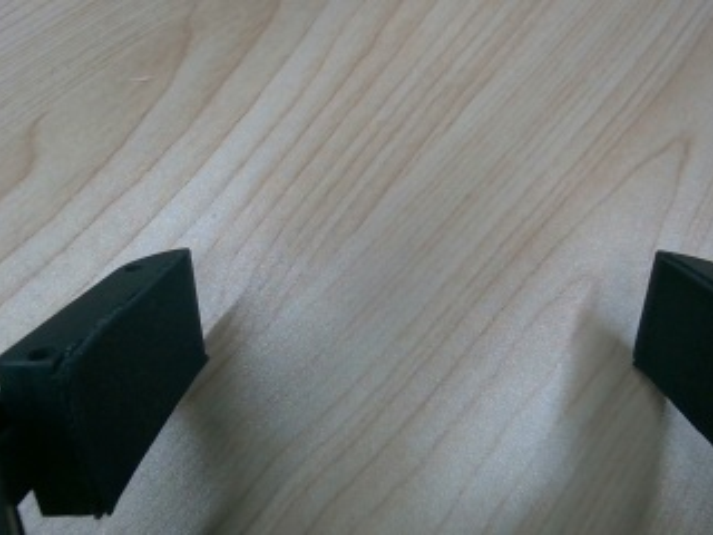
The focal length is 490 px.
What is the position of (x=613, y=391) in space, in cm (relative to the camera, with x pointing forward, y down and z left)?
(9.3, 2.5, -5.1)

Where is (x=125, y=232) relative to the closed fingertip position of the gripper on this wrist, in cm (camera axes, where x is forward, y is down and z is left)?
(0.0, -1.5, 6.8)

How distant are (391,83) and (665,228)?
77mm

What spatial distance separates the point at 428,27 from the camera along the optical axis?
13.8 cm

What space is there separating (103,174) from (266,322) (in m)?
0.06

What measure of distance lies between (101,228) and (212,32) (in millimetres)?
66

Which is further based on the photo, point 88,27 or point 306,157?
point 88,27

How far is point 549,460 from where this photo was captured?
0.09 m

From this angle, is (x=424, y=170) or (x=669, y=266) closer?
(x=669, y=266)

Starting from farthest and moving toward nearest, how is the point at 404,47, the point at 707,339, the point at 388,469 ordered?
the point at 404,47 → the point at 388,469 → the point at 707,339

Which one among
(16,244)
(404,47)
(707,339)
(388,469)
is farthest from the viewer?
(404,47)

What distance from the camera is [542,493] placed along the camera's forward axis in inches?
3.39

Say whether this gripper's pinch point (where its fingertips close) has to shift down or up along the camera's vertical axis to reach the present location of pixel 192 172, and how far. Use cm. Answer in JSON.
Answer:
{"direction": "up", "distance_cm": 3.1}

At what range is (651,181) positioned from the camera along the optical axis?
0.371ft

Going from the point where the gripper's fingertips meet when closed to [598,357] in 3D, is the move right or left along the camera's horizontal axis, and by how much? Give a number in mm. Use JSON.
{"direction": "right", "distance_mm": 34}

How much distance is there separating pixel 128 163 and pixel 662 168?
0.13 meters

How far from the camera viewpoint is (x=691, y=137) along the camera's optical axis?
4.65 inches

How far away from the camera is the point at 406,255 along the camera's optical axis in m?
0.11

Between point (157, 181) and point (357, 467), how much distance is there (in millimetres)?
80

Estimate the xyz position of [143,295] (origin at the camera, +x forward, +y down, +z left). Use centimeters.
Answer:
(7.6, 0.4, 3.2)

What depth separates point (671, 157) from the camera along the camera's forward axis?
4.56 inches

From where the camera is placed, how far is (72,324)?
6.8 cm

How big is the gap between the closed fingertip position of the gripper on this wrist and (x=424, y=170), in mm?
31

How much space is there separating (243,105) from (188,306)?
0.208 ft

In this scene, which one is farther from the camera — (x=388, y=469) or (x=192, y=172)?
(x=192, y=172)

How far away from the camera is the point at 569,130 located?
4.74 inches

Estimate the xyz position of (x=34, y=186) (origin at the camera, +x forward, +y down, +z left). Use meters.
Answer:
(0.120, -0.020, 0.077)
